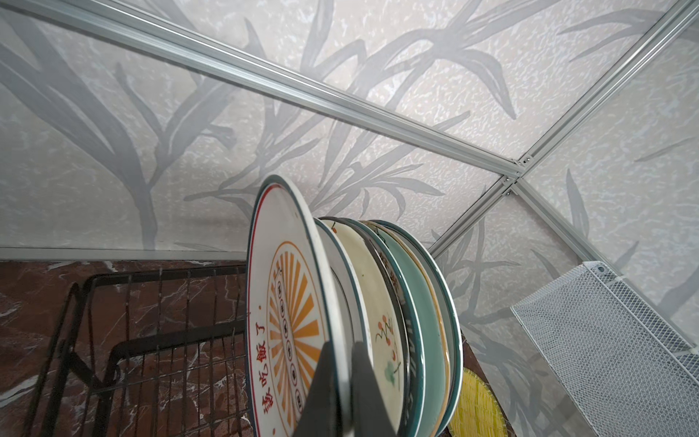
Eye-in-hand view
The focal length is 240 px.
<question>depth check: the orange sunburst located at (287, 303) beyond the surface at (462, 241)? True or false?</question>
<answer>false</answer>
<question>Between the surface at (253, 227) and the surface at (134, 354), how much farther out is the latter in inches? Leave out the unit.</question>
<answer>6.6</answer>
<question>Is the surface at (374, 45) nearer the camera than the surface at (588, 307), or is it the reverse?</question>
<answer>surface at (374, 45)</answer>
